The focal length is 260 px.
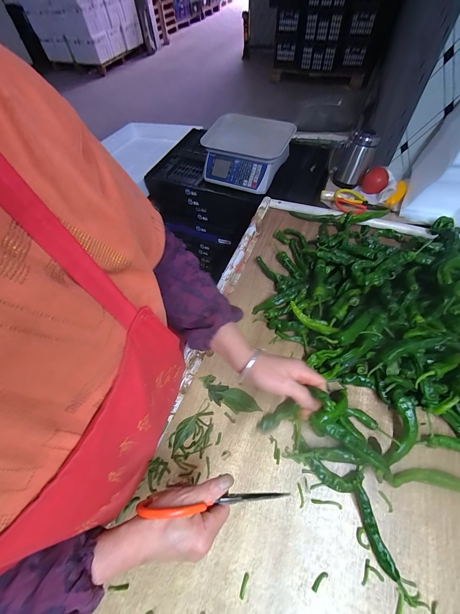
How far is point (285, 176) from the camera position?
0.99 m

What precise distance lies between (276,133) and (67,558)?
1.08m

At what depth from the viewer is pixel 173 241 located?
14.84 inches

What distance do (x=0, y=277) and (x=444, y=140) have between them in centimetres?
94.5

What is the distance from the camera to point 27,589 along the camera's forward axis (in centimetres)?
23.6

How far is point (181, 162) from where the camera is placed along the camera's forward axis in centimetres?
102.5

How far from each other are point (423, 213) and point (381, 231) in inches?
5.16

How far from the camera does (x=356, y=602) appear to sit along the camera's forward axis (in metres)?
0.34

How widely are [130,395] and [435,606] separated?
486mm

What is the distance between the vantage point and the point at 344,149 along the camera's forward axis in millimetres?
760

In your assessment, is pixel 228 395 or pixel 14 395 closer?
pixel 14 395

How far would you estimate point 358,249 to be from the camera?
0.59 meters

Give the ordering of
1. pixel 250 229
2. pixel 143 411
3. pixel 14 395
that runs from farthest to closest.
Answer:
pixel 250 229 → pixel 143 411 → pixel 14 395

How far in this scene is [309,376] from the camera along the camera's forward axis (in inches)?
13.73

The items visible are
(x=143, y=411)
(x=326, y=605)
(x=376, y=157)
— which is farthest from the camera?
(x=376, y=157)

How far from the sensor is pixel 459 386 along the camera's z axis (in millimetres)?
428

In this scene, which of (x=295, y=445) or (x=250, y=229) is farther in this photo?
(x=250, y=229)

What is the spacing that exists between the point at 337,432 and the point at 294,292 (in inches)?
11.16

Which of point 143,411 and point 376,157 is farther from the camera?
point 376,157

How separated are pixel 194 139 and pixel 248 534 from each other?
1.30 meters

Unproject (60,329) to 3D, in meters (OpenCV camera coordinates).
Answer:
(-0.121, 0.016, 0.184)

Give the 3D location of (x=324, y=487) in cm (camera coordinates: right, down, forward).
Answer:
(15.0, 28.8, 40.8)

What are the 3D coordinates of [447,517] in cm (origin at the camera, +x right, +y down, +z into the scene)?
(32.5, 31.4, 38.3)
